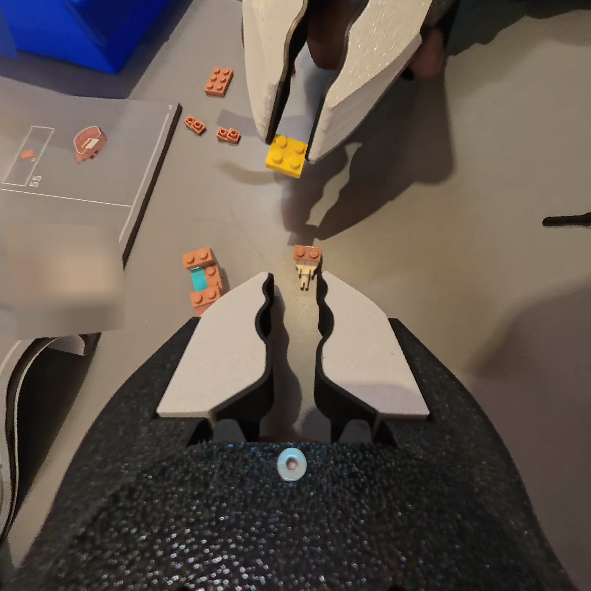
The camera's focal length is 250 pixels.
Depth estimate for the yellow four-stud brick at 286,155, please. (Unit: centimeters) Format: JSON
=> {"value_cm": 11.0}
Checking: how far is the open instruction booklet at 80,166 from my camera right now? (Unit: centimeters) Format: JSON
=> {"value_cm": 19.0}
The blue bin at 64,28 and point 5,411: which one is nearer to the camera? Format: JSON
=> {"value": "point 5,411"}
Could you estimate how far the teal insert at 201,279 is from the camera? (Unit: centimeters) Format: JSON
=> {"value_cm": 14.4}
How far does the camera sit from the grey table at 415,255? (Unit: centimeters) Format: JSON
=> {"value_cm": 15.1}
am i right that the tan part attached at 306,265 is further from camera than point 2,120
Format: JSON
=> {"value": false}
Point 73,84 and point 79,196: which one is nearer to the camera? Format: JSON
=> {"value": "point 79,196"}
